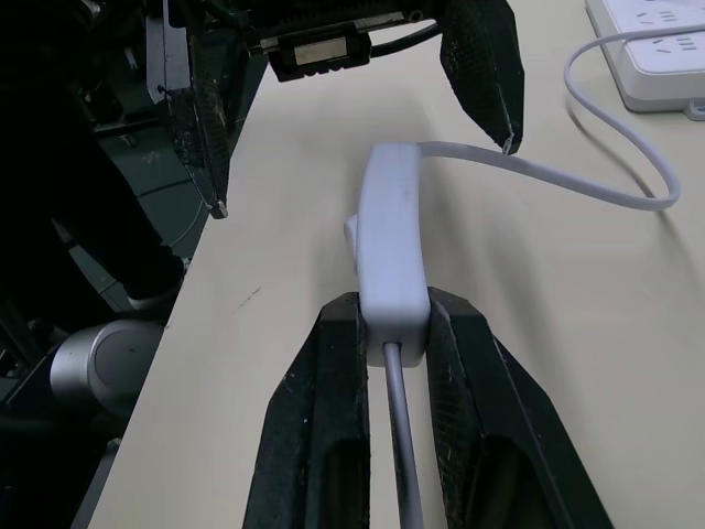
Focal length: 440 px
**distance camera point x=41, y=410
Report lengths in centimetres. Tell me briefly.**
The estimated depth of point x=41, y=410 from the camera is 30.7 centimetres.

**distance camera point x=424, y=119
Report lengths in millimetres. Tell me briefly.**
The camera is separated from point x=424, y=119 by 298 millimetres.

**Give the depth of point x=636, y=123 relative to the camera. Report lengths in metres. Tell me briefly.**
From the lens, point x=636, y=123 is about 0.267 metres away.

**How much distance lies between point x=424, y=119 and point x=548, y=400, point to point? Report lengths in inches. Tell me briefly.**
Point x=548, y=400 lies at a distance from point x=424, y=119 of about 10.4 inches.

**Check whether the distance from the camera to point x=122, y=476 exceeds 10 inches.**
No.

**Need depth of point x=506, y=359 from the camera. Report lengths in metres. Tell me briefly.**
The distance between the lens and point x=506, y=359 is 0.070 metres.

